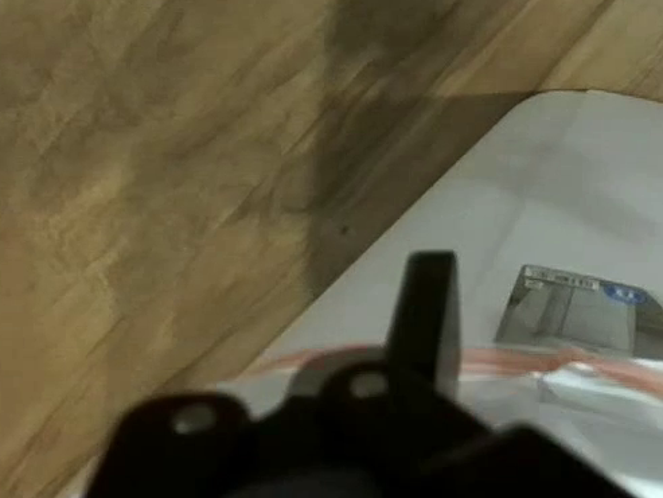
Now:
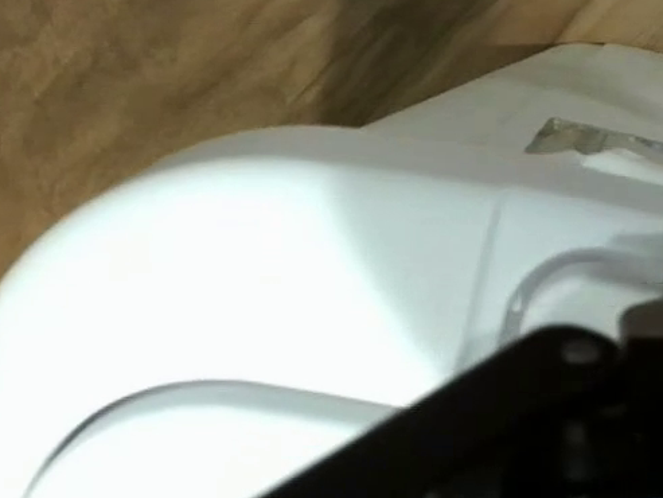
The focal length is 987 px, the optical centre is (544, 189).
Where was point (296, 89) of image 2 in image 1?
[291, 140]
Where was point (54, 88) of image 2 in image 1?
[58, 144]
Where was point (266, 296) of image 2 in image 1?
out of view
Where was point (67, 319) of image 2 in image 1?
out of view
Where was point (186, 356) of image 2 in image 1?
out of view
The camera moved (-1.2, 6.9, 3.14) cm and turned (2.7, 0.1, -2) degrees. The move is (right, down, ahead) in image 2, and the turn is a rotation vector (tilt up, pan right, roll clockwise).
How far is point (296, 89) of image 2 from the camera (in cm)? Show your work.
Match in image 1: (291, 140)
Lens distortion: small
Corrected for the turn = (291, 140) rotated by (-2.7, -0.1, 2) degrees = (291, 178)
Disparity in y = 178 - 89 = 89 px
Pixels from centre = 178 - 189 = -11 px
Depth = (focal length * move down - pixels from centre * move ahead) / disparity = (987 * 6.9 - (-11) * 3.14) / 89 = (6810.3 - (-34.54)) / 89 = 6844.84 / 89 = 76.9 cm
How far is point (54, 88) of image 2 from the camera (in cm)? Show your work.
Match in image 1: (58, 144)
Lens distortion: small
Corrected for the turn = (58, 144) rotated by (-2.7, -0.1, 2) degrees = (58, 174)
Disparity in y = 174 - 88 = 86 px
Pixels from centre = 174 - 189 = -15 px
Depth = (focal length * move down - pixels from centre * move ahead) / disparity = (987 * 6.9 - (-15) * 3.14) / 86 = (6810.3 - (-47.1)) / 86 = 6857.4 / 86 = 79.7 cm
